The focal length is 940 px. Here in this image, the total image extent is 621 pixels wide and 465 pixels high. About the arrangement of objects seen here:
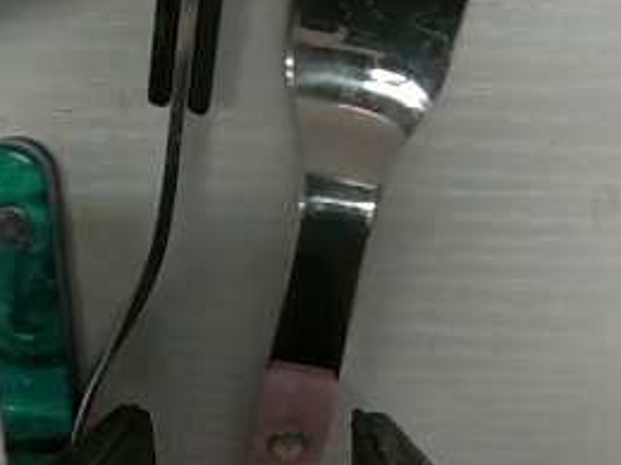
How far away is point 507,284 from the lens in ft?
0.483

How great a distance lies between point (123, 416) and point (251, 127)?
4.6cm

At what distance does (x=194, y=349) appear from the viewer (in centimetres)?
14.9

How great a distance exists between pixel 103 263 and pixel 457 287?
0.180 feet

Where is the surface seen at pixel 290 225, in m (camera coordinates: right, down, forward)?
(-0.003, -0.001, 0.142)

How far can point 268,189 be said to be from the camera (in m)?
0.141

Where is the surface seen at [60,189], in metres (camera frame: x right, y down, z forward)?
(-0.037, -0.006, 0.140)

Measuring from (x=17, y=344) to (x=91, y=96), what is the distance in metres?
0.039

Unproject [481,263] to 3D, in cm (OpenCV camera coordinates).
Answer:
(2.6, 0.5, 14.6)

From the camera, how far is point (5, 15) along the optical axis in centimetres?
13.2

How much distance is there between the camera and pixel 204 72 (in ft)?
0.433

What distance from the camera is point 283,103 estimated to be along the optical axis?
0.137m

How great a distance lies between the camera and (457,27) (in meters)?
0.132

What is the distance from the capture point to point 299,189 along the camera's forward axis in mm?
141

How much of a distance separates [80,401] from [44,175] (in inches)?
1.49

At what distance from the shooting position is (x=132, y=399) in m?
0.151

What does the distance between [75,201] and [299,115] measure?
3.6 centimetres

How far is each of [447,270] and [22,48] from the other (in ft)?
0.232
